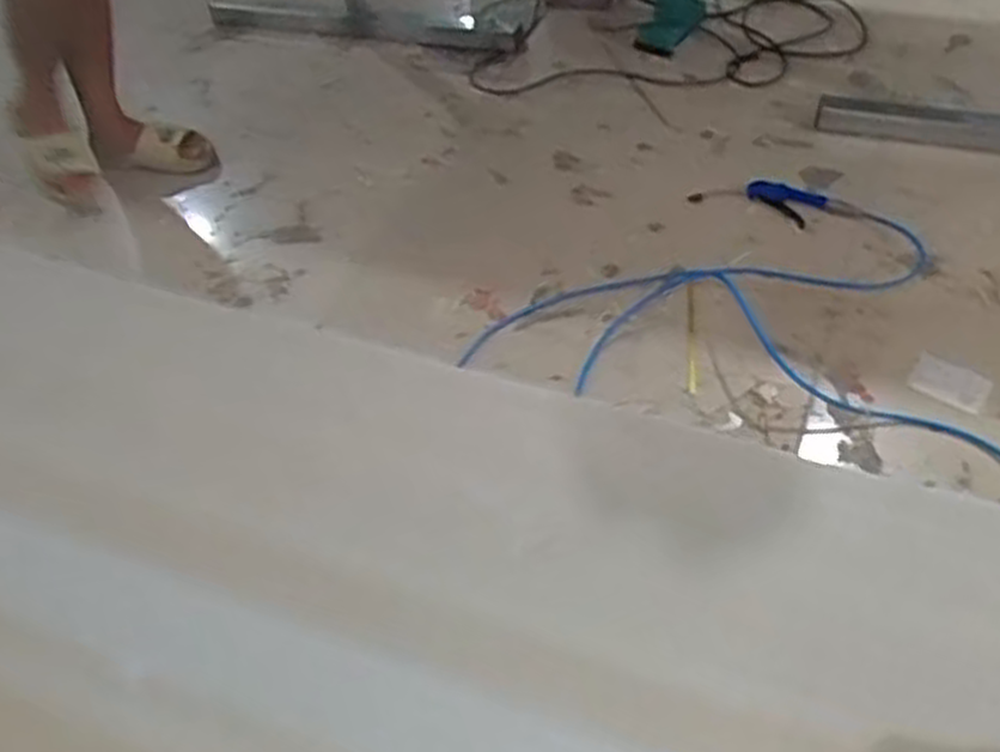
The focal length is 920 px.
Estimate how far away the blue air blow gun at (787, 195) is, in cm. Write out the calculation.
Opposite edges: (745, 186), (825, 209)
Physical size ≈ 14.9 cm
Apparent size = √((825 - 745)² + (209 - 186)²) = 83 px
Distance = focal length × physical size / apparent size = 920 × 14.9 / 83 = 165.2 cm
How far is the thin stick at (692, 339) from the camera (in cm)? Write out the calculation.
Opposite edges: (691, 284), (692, 395)
Physical size ≈ 17.8 cm
Apparent size = √((692 - 691)² + (395 - 284)²) = 111 px
Distance = focal length × physical size / apparent size = 920 × 17.8 / 111 = 147.5 cm
